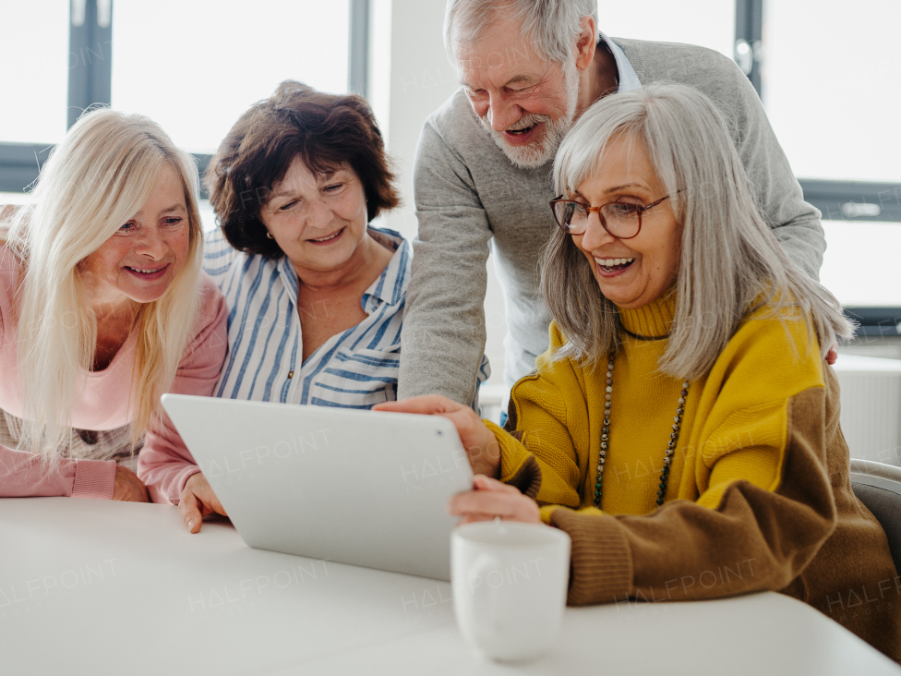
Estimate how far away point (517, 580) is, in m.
0.632
